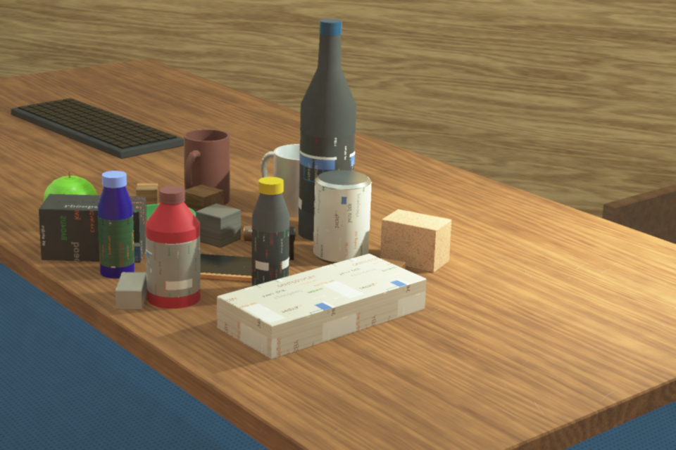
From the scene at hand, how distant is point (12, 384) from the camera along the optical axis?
3342 mm

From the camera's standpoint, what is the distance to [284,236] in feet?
5.030

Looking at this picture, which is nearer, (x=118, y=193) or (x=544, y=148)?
(x=118, y=193)

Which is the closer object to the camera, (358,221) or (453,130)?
(358,221)

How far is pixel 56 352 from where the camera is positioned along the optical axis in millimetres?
3530

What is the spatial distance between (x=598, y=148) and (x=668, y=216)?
0.424m

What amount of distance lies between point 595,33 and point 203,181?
241.6 cm

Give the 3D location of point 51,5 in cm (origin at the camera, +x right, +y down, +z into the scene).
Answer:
(-104.4, -80.2, 460.7)

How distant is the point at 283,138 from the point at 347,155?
1.752 feet

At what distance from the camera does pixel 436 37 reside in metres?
4.162

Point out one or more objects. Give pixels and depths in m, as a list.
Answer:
- bottle (324, 124): 1.689 m

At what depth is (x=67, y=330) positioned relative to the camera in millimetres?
3669

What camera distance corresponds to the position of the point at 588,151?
411.0 centimetres

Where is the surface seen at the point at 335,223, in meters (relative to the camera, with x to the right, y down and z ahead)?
(-0.003, -0.002, 1.646)

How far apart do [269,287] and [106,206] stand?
0.804 feet

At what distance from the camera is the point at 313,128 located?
5.566 ft

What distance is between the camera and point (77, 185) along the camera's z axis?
5.739ft

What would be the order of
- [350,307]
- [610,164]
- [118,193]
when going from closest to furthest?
[350,307] → [118,193] → [610,164]
